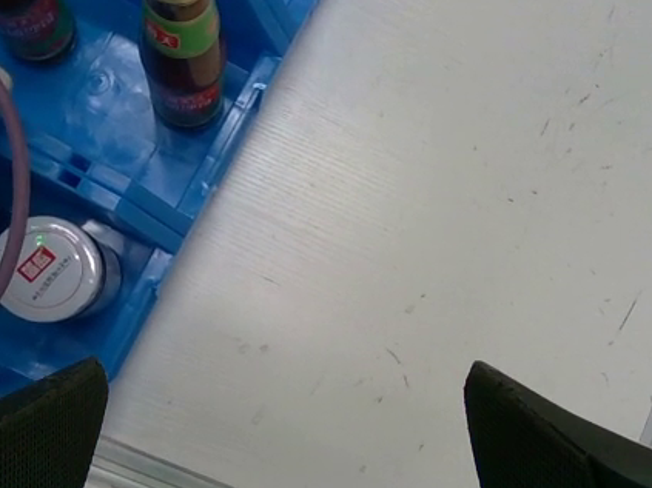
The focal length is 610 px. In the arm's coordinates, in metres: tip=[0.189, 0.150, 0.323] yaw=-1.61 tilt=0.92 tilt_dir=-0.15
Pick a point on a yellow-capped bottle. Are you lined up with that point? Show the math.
Yellow-capped bottle: at (181, 30)
Spot straight below the gripper: (240, 340)
Gap right in the picture ≈ -0.037 m
Gap up in the picture ≈ 0.161 m
Picture right, in the arm's axes = (cos(yaw), sin(yaw)) = (cos(-1.61), sin(-1.61)) = (-0.039, -0.999)
Picture up, in the arm's axes = (-sin(yaw), cos(yaw)) = (0.999, -0.039)
Move = gap right × picture right + gap up × picture up = -0.037 × (-0.039, -0.999) + 0.161 × (0.999, -0.039) = (0.162, 0.031) m
Target = tip + move = (0.189, 0.150) + (0.162, 0.031) = (0.351, 0.181) m
Distance to move = √(0.162² + 0.031²) = 0.165 m
Lined up (within 0.02 m)? 0.165 ≥ 0.02, so no
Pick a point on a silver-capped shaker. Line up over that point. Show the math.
Silver-capped shaker: at (51, 270)
Spot straight below the gripper: (240, 340)
Gap right in the picture ≈ -0.112 m
Gap up in the picture ≈ 0.043 m
Picture right, in the arm's axes = (cos(yaw), sin(yaw)) = (cos(-1.61), sin(-1.61)) = (-0.039, -0.999)
Picture up, in the arm's axes = (-sin(yaw), cos(yaw)) = (0.999, -0.039)
Move = gap right × picture right + gap up × picture up = -0.112 × (-0.039, -0.999) + 0.043 × (0.999, -0.039) = (0.047, 0.110) m
Target = tip + move = (0.189, 0.150) + (0.047, 0.110) = (0.236, 0.260) m
Distance to move = √(0.047² + 0.110²) = 0.120 m
Already lined up (within 0.02 m)? 0.120 ≥ 0.02, so no
